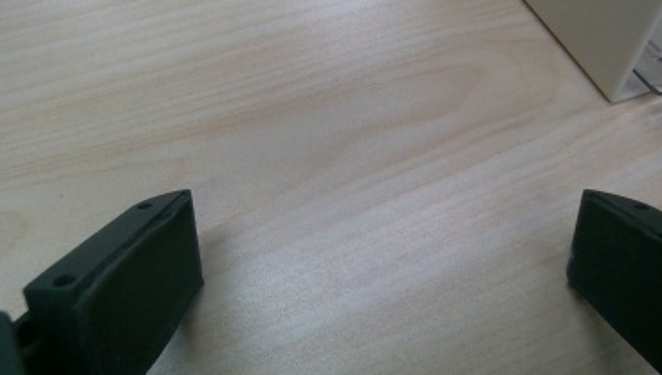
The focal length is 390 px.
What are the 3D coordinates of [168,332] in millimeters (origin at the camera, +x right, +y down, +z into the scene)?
(-33, 30, 81)

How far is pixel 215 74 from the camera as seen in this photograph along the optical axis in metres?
0.166

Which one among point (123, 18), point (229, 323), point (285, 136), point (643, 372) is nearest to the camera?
point (643, 372)

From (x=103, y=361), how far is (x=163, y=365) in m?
0.037

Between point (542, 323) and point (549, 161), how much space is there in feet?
0.193

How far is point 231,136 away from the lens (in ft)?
0.496

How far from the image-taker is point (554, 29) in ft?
0.548

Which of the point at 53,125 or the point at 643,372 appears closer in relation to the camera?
the point at 643,372

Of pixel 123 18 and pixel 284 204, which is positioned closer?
pixel 284 204

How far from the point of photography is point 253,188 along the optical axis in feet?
0.460

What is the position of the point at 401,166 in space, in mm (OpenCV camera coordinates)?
(26, -8, 142)

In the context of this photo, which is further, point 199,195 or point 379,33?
point 379,33

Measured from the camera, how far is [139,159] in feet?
0.486

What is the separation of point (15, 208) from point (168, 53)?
84mm

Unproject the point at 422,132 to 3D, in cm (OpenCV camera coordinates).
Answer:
(3.5, -2.1, 14.9)

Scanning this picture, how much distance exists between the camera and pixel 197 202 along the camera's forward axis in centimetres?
13.9

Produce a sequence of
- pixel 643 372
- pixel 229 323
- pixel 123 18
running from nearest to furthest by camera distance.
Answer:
pixel 643 372
pixel 229 323
pixel 123 18

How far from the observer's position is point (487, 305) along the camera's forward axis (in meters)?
0.118

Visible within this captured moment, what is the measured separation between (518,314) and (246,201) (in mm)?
95

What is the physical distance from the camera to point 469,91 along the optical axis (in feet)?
0.515

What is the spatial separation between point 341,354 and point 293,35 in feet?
0.437

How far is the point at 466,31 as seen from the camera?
0.173 m

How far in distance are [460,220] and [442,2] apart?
112mm
